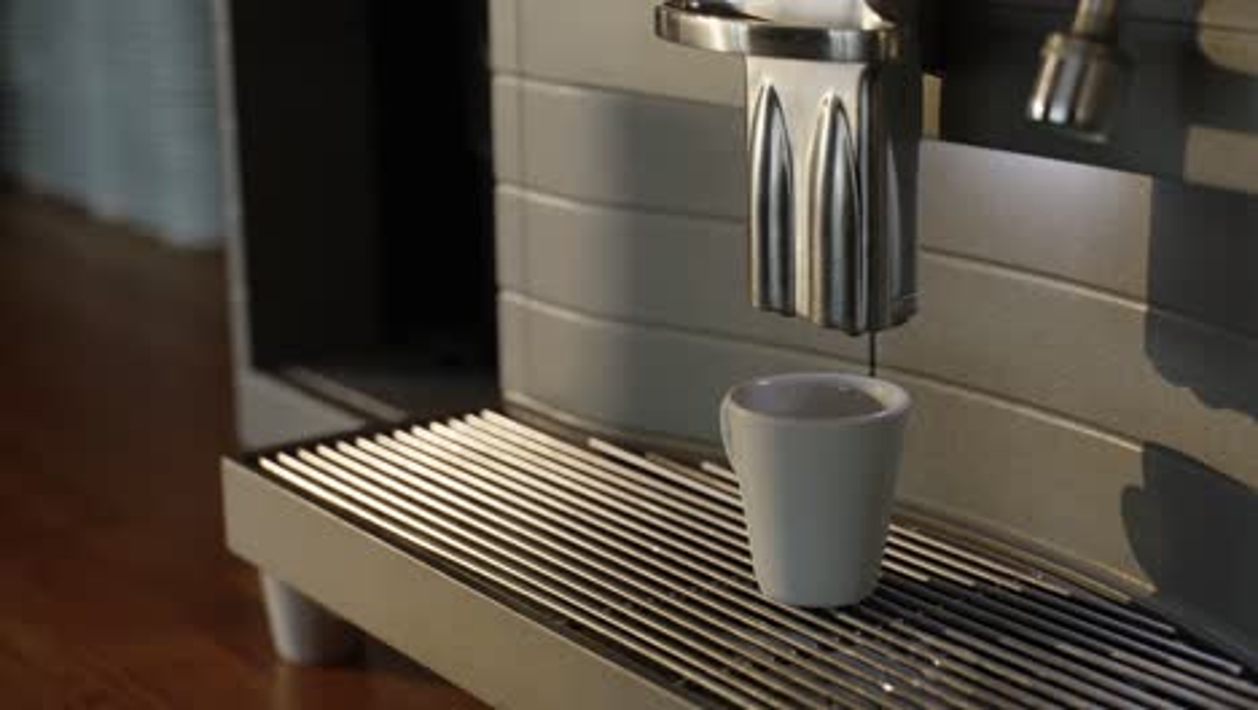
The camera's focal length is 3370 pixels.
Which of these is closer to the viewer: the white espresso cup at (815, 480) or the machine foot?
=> white espresso cup
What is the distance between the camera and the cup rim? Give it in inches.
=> 42.9
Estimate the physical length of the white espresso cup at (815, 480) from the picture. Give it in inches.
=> 2.9
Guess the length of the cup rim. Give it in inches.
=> 2.3
